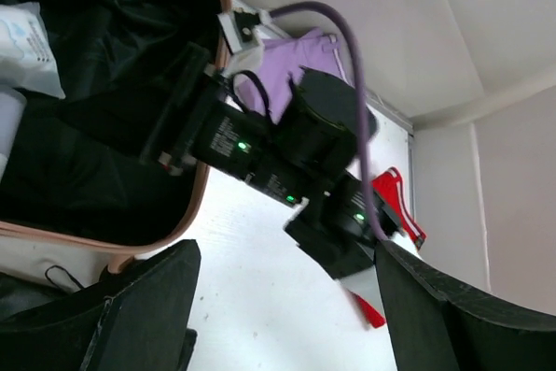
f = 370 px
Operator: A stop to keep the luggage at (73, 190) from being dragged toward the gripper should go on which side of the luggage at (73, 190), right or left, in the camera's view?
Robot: Right
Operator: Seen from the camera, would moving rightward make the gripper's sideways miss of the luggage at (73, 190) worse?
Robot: Yes
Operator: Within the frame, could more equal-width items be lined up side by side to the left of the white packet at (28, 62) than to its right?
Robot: No
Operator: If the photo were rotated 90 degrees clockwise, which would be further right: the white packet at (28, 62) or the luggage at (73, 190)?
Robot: The white packet
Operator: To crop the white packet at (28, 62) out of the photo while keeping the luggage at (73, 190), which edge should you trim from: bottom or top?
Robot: Top
